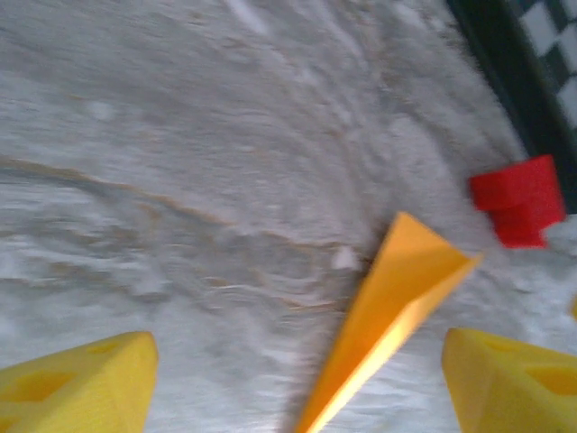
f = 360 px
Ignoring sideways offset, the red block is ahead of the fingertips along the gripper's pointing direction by 21.5 cm.
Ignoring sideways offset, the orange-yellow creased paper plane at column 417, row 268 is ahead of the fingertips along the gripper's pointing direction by 15.8 cm.
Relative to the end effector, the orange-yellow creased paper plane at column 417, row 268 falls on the right.
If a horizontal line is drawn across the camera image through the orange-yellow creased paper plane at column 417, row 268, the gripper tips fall below it.
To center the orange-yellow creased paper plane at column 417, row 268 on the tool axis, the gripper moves 9.2 cm right and 7.9 cm down.
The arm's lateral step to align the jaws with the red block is 19.5 cm right.
